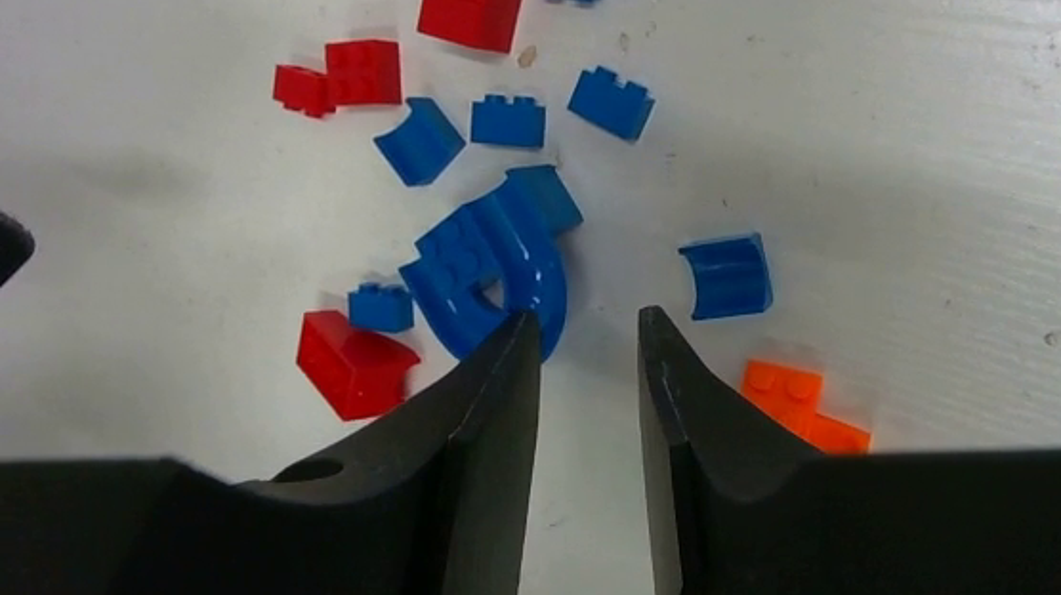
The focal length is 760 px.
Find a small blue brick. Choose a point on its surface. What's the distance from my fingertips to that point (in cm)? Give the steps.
Where the fingertips would meet: at (587, 324), depth ≈ 14.9 cm
Small blue brick: at (502, 121), depth ≈ 17.4 cm
Ahead = object depth − fingertip depth = 17.4 − 14.9 = 2.5 cm
Right of the fingertips ≈ -2.0 cm
Down from the fingertips ≈ -4.4 cm
Straight-line distance = √(ahead² + right² + down²) = √(2.5² + (-2.0)² + (-4.4)²) = 5.4 cm
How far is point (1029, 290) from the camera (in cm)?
14.0
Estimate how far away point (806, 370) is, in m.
0.16
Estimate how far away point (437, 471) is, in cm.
7.3
